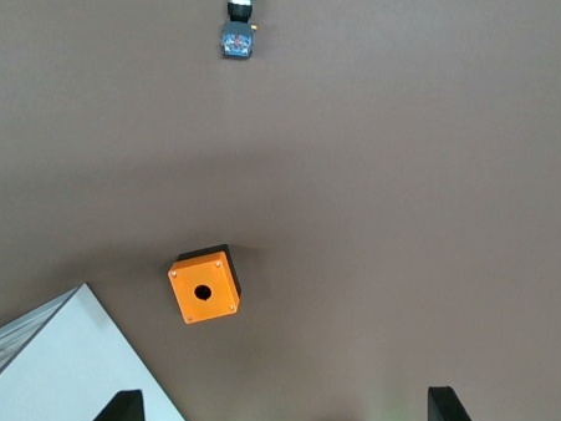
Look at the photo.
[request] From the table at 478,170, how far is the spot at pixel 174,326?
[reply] Around 48.9 centimeters.
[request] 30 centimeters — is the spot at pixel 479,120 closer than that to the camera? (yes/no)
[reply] No.
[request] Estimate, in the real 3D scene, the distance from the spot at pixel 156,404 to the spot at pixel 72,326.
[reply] Around 17.9 centimeters.
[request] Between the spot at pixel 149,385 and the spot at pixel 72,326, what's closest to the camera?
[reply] The spot at pixel 72,326.
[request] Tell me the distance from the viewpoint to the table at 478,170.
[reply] Around 64.1 centimeters.
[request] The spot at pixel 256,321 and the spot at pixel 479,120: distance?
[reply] Around 42.3 centimeters.
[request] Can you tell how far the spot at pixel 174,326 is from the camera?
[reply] Around 72.0 centimeters.
